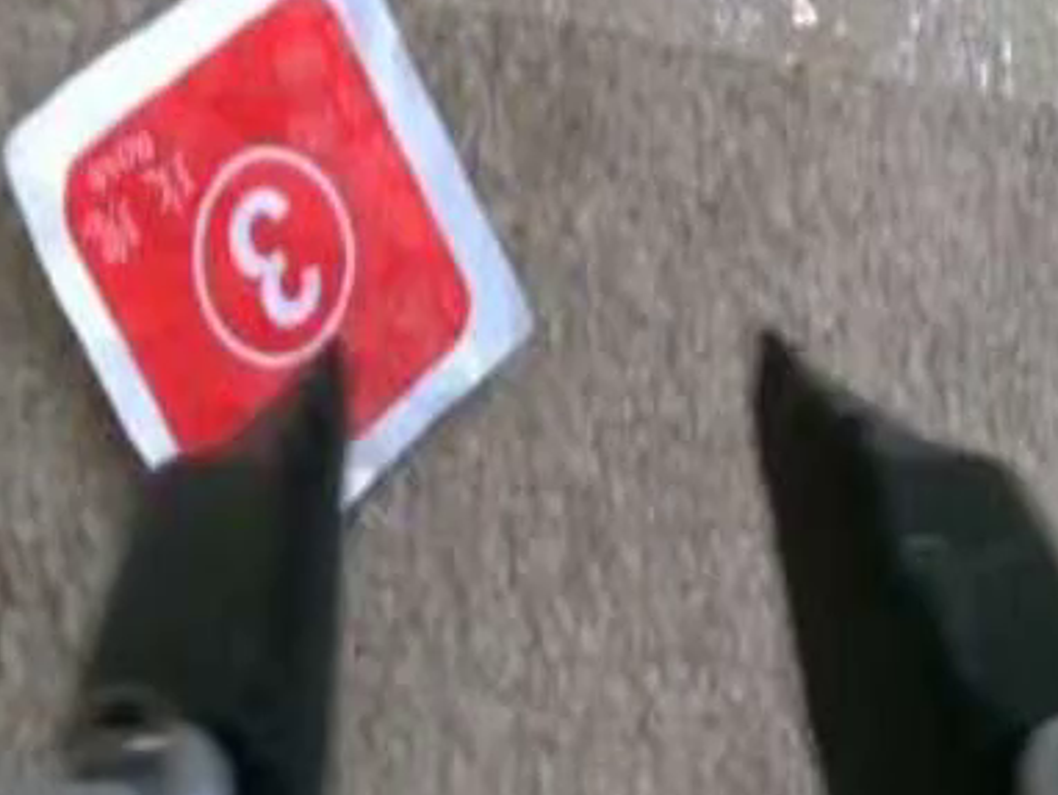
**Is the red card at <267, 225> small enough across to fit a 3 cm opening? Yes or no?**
no

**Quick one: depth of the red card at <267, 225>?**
18.4 cm

